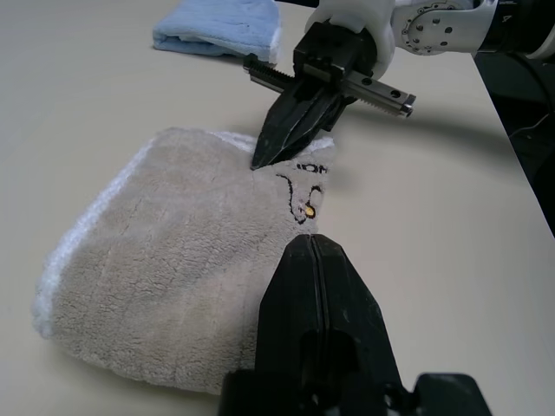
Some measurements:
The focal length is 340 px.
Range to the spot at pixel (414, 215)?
25.6 centimeters

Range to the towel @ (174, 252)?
17.4 centimeters

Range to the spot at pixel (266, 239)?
18.7 centimeters

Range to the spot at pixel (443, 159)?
31.3 centimeters

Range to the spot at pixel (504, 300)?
20.7 centimeters

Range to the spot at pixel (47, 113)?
32.2 centimeters

